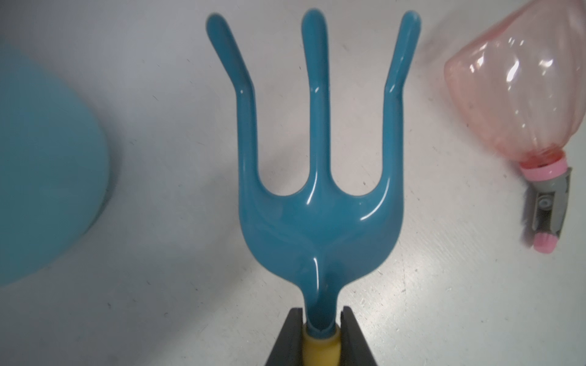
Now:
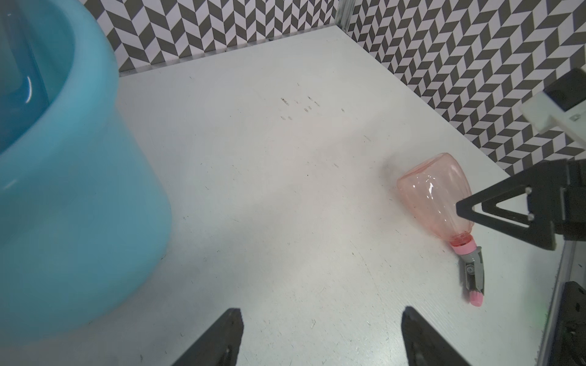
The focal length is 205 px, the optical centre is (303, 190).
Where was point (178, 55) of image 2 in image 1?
out of view
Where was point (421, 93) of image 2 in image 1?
out of view
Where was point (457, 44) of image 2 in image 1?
out of view
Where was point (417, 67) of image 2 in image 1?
out of view
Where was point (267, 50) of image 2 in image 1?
out of view
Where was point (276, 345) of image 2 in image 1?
[253, 298]
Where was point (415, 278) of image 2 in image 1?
[454, 215]
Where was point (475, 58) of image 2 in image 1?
out of view
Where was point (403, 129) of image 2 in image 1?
out of view
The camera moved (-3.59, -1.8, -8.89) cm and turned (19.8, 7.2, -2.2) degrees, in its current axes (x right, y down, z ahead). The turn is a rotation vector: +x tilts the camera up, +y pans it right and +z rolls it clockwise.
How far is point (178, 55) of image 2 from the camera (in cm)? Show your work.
In image 1: out of view, so can't triangulate
Depth by eye ~ 39.6 cm
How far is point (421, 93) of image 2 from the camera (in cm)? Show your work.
In image 1: out of view, so can't triangulate
Depth by eye ~ 54.7 cm
